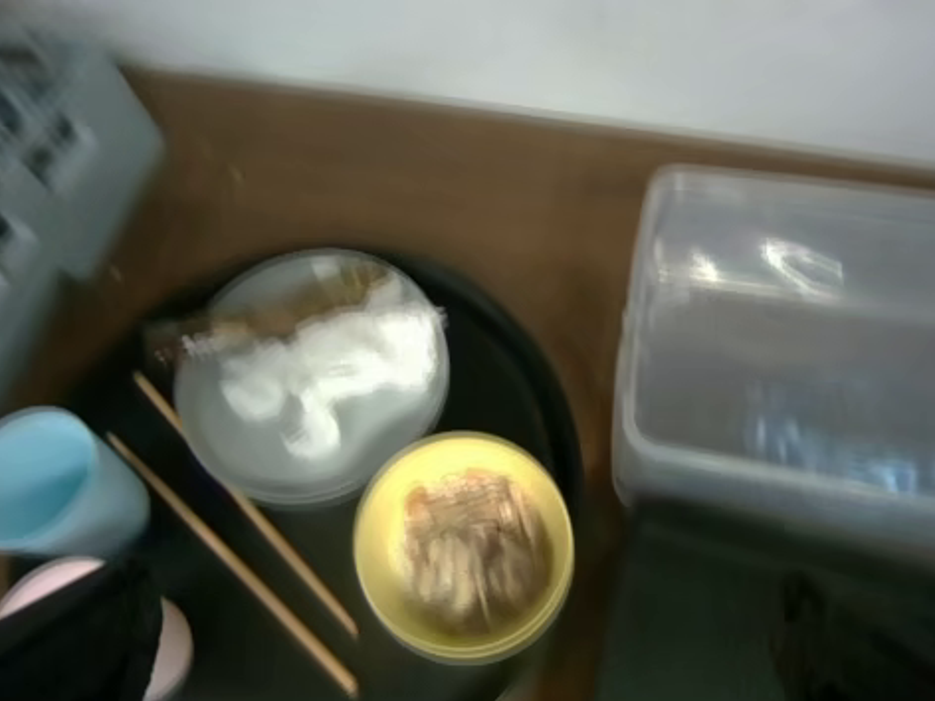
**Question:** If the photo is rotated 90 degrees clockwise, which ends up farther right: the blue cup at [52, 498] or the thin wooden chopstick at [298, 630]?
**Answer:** The blue cup

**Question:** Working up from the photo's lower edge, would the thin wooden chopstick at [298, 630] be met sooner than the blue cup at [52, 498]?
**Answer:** Yes

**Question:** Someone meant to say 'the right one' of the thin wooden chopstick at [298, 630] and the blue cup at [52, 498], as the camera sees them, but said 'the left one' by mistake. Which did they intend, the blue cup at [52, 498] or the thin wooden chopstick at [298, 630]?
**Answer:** The thin wooden chopstick

